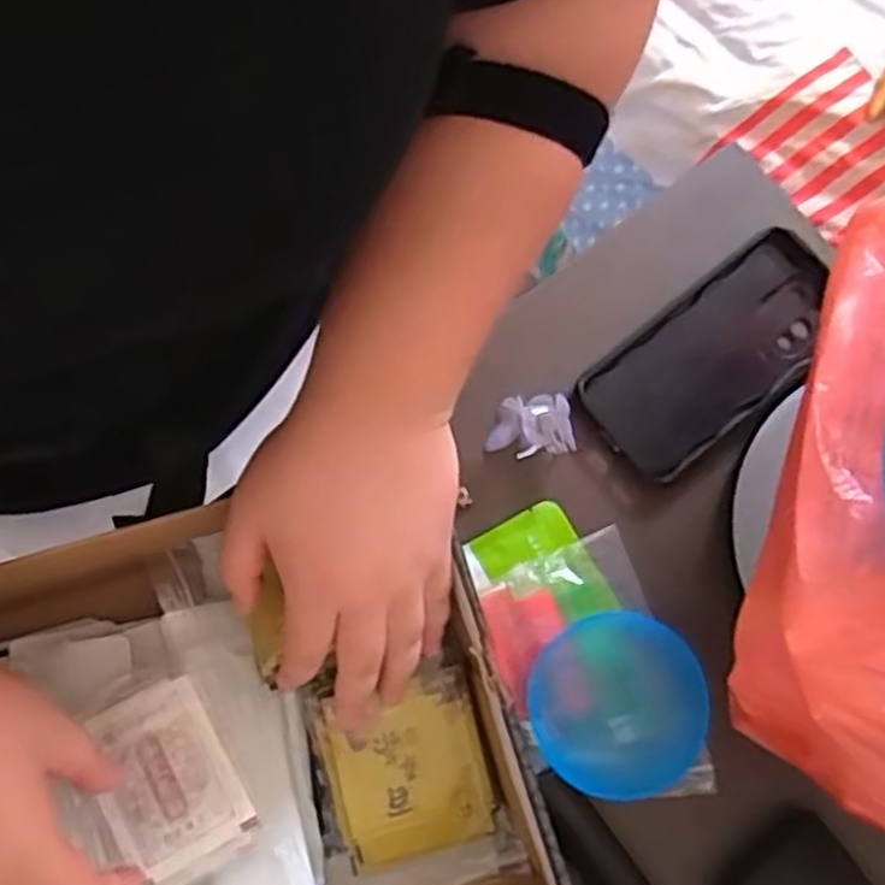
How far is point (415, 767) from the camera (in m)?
0.398
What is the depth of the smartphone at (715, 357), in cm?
49.4
